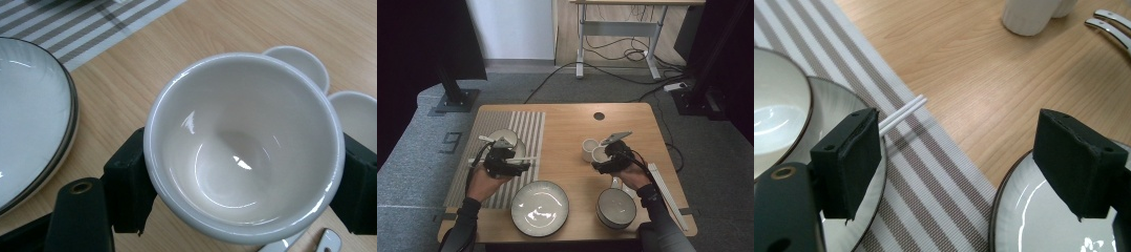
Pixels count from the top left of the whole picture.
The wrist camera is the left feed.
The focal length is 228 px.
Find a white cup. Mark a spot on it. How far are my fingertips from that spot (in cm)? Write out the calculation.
Where the fingertips would meet: at (233, 142), depth ≈ 11.2 cm
White cup: at (245, 142), depth ≈ 9.7 cm
Ahead = object depth − fingertip depth = 9.7 − 11.2 = -1.5 cm
Right of the fingertips ≈ 0.4 cm
Down from the fingertips ≈ -0.1 cm
Straight-line distance = √(ahead² + right² + down²) = √((-1.5)² + 0.4² + (-0.1)²) = 1.6 cm
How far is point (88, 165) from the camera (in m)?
0.217
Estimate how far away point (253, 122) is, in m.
0.094
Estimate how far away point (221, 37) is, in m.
0.284
